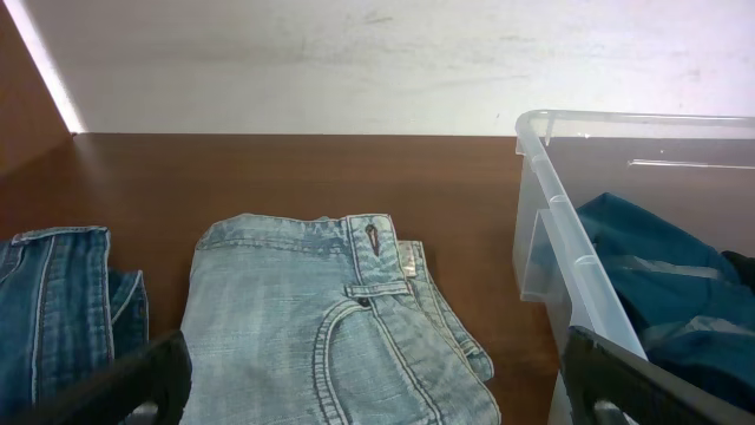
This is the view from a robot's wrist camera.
how much further does the gripper need to advance to be level with the dark garment at column 688, row 302
I need it in centimetres. Round it. Reply in plain English.
Answer:
To be level with the dark garment at column 688, row 302, the gripper must still advance 11 centimeters.
Would the container at column 669, row 161 remain out ahead of the end effector after it moves 10 centimeters forward?
Answer:
Yes
Left or right: which way must the jaws travel to line up with the container at column 669, row 161? Reply in plain English.
Answer:
Compared with the jaws, the container at column 669, row 161 is off to the right.
Is the dark garment at column 688, row 302 further left than the gripper is?
Answer:
No
